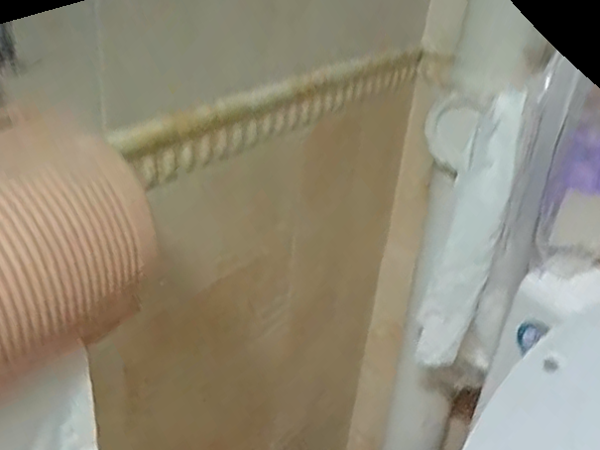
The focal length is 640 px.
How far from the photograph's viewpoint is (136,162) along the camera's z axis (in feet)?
1.909

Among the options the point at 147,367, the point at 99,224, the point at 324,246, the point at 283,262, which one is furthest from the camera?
the point at 324,246

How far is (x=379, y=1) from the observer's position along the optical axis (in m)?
1.070

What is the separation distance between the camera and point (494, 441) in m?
0.755

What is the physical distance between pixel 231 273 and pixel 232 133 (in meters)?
0.181

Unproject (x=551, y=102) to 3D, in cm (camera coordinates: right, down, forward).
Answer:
(27.7, -13.5, 70.5)

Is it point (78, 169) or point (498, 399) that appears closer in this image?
point (78, 169)

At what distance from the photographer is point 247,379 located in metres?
0.917

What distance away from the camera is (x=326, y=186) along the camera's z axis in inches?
36.88

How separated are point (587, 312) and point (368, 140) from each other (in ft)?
1.391

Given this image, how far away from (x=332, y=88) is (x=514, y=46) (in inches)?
9.31

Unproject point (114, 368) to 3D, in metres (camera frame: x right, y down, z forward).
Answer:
(-0.197, 0.152, 0.682)

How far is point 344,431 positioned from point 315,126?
76.0 centimetres

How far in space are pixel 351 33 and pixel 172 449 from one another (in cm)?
68.7

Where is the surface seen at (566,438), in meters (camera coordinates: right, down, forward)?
(0.299, 0.239, 0.719)

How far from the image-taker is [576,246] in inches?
28.93

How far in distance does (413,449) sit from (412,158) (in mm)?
525

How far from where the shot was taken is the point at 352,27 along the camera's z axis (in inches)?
40.75

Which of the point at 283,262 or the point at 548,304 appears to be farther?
the point at 283,262

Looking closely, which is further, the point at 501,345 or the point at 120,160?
the point at 501,345

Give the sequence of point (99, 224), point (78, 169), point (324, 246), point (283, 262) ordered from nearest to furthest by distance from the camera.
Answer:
point (99, 224), point (78, 169), point (283, 262), point (324, 246)

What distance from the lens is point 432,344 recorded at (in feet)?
2.718

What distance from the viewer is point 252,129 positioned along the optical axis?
0.742m
